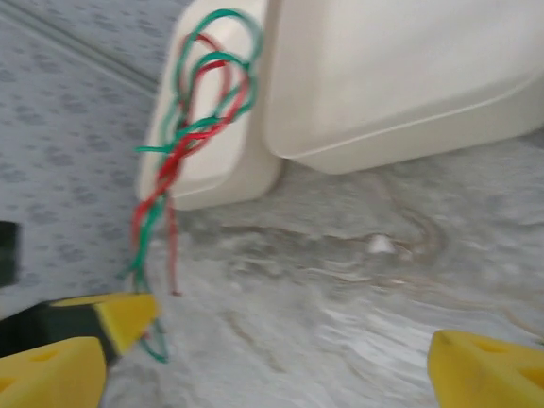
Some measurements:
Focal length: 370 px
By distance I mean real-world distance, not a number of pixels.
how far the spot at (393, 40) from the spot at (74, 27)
The segment joining the spot at (393, 40) and the spot at (74, 27) has a length of 638 mm.
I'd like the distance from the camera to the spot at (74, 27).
The spot at (74, 27) sits 718 mm from the camera.
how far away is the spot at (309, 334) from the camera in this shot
The camera is separated from the spot at (309, 334) by 362 mm.
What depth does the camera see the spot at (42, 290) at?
The camera depth at the spot at (42, 290) is 641 mm.
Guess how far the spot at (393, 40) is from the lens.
The distance between the camera and the spot at (393, 40) comes out to 388 mm.
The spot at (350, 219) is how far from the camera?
Relative to the camera, the spot at (350, 219) sits at a depth of 367 mm.
